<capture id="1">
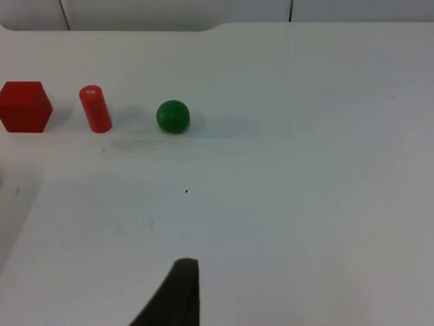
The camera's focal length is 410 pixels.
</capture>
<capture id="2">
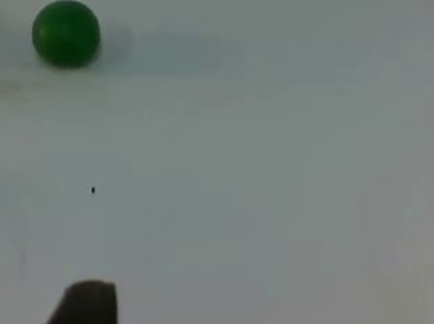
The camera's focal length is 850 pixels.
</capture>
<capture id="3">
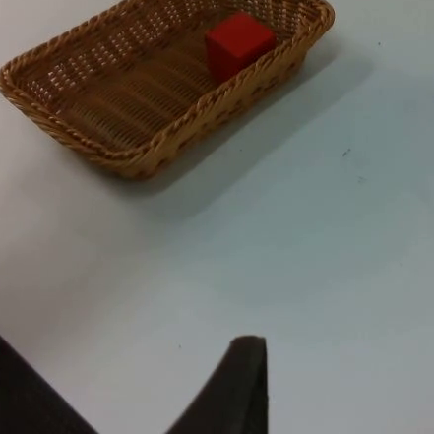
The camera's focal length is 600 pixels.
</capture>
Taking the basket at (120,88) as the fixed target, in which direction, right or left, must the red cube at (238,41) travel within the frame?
left

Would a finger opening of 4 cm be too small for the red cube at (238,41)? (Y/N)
Y

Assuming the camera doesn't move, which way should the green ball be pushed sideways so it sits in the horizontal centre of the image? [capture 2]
right

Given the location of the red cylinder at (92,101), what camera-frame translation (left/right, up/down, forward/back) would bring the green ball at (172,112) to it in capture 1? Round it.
10 cm left / 1 cm up / 1 cm back

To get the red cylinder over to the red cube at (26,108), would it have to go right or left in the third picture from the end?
left

